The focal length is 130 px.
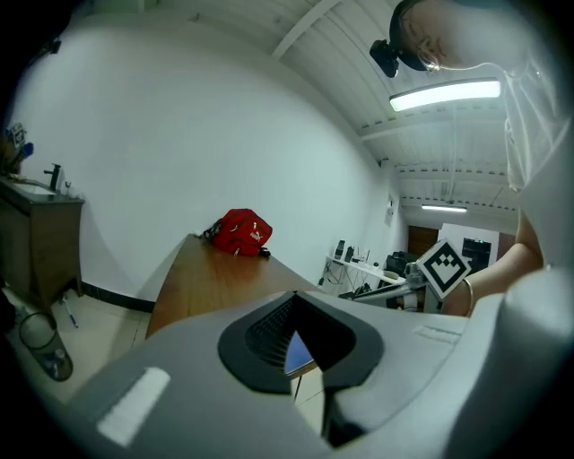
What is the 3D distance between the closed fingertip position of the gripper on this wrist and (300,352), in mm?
243

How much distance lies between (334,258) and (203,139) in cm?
177.4

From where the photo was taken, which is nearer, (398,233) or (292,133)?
(292,133)

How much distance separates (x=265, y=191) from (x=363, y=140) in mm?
1971

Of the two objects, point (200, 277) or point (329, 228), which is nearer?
point (200, 277)

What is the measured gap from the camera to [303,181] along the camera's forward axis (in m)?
1.303

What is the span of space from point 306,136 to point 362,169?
1.233 m

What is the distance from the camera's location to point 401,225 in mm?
3722

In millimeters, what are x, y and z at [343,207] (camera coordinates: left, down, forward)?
(-740, -290, 1740)

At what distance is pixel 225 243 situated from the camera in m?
0.765

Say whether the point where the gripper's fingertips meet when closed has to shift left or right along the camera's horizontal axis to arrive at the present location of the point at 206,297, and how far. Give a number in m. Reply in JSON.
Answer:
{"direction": "left", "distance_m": 0.227}

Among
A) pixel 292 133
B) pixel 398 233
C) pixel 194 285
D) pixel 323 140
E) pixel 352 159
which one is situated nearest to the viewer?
pixel 194 285

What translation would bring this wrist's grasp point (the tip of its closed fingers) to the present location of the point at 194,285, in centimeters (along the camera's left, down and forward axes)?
(28.4, 11.2, 22.1)

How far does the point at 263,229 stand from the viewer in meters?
0.907

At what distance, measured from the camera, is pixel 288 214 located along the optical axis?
126.0 cm

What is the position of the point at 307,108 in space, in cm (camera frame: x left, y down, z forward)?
(-19.8, -131.3, 118.6)

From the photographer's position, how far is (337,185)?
5.277 ft

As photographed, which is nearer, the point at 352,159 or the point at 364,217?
the point at 352,159

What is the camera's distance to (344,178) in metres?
1.678

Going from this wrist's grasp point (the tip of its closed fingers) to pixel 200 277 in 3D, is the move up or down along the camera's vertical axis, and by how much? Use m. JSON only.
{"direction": "down", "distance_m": 0.107}

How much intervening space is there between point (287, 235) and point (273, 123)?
104.5cm

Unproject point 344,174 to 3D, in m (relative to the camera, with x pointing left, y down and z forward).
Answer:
(-0.748, -0.734, 1.670)

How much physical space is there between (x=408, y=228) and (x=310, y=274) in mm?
5509

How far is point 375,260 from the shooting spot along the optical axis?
86.63 inches

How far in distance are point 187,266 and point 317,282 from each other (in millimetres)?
1558

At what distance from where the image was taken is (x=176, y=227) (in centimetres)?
76.5

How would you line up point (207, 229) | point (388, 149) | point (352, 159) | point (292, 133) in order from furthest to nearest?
point (388, 149) → point (352, 159) → point (292, 133) → point (207, 229)
